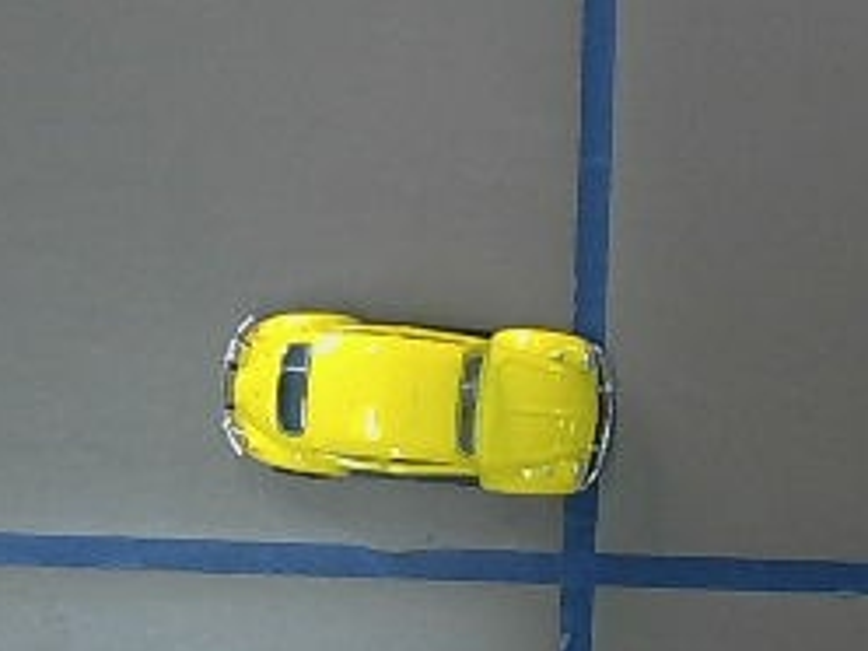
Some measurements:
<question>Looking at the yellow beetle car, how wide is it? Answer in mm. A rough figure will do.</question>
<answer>41</answer>
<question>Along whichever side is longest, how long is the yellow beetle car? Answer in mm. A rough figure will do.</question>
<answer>111</answer>
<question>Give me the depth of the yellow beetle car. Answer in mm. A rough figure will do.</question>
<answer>448</answer>
